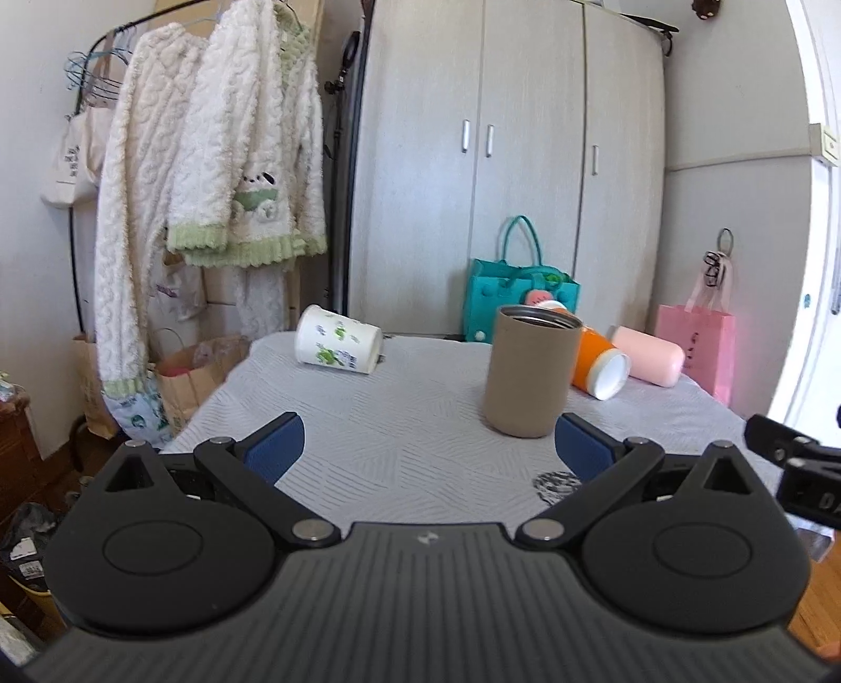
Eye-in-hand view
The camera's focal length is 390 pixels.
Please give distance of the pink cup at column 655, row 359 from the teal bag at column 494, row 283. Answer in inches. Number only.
21.7
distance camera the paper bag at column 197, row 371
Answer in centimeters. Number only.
90.4
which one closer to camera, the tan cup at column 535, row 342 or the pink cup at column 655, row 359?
tan cup
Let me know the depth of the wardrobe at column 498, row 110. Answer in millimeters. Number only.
1027
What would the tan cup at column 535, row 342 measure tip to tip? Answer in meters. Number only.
0.115
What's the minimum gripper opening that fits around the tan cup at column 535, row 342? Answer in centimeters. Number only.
7.1
